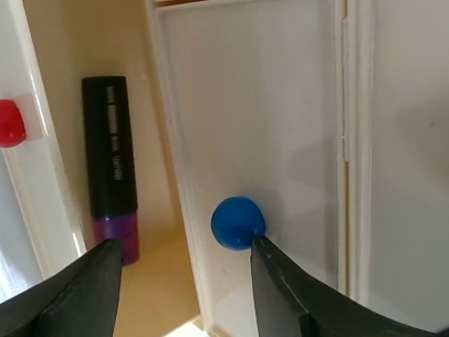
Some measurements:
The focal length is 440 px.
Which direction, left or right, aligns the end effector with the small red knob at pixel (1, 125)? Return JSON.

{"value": "left"}

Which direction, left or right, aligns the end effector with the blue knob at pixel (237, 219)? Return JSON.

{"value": "right"}

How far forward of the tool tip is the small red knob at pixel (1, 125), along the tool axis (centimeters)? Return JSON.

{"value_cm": 4.6}

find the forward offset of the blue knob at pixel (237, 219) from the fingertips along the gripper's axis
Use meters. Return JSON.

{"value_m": 0.007}

